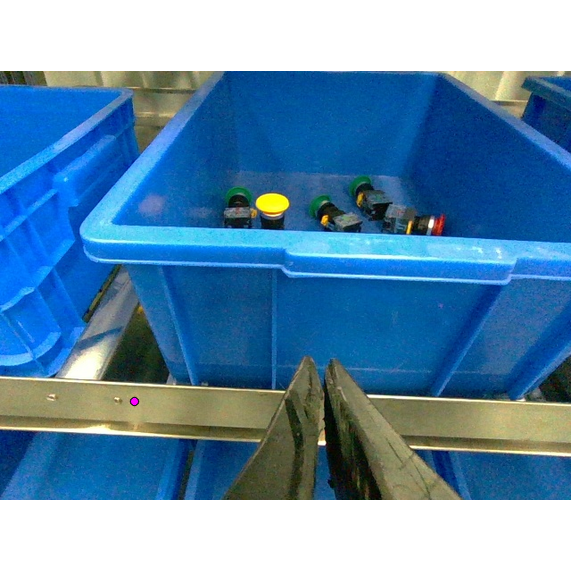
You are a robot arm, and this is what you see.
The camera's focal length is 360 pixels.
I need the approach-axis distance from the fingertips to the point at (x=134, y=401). About 12.9 cm
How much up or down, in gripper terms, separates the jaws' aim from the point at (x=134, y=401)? Down: 15.5 cm
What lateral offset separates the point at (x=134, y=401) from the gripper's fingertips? Left: 13.2 cm
